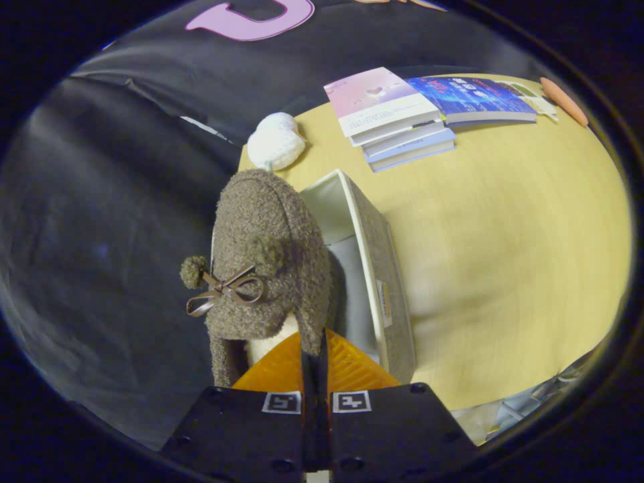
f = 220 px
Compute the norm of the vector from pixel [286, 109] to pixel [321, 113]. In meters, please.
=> Around 0.216 m
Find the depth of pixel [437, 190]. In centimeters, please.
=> Around 31.2 cm
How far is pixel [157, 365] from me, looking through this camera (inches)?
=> Around 13.7 in
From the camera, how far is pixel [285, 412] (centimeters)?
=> Around 5.3 cm
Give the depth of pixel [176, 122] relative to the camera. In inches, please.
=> Around 21.0 in
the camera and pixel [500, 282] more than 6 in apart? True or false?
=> True
